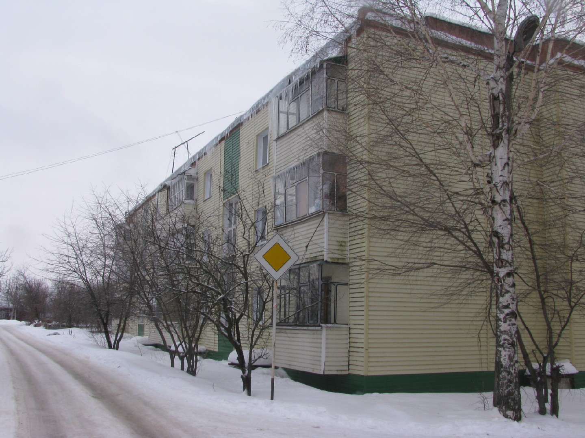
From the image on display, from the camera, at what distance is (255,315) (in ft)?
52.5

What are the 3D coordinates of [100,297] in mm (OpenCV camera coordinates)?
(-7370, 3027, 20438)

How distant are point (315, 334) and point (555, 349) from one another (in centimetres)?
666

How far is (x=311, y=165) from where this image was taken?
13664mm

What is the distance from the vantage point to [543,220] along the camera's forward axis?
47.4 feet

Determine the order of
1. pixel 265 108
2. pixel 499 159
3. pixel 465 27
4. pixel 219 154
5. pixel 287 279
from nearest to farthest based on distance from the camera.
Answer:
pixel 499 159
pixel 465 27
pixel 287 279
pixel 265 108
pixel 219 154

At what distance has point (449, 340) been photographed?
13141mm

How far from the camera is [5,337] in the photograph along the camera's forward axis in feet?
108

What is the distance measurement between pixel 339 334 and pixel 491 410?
179 inches

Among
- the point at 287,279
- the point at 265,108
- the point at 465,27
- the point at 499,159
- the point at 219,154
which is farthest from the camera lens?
the point at 219,154

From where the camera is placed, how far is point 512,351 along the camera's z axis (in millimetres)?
8039

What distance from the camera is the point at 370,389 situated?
12.0m

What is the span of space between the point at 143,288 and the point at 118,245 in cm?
338

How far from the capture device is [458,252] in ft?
37.2

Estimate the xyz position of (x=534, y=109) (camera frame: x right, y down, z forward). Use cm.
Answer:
(400, -181, 880)

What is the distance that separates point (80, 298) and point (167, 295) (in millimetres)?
10218

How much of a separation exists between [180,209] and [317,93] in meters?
7.83

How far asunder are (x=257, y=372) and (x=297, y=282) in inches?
118

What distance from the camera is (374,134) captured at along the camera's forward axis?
36.2 feet

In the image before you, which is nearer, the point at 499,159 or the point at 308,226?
the point at 499,159

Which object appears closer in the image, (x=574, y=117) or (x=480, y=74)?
(x=480, y=74)

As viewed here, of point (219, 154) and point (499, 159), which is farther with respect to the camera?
point (219, 154)

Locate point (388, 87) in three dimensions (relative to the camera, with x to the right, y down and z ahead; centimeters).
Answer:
(173, -237, 959)
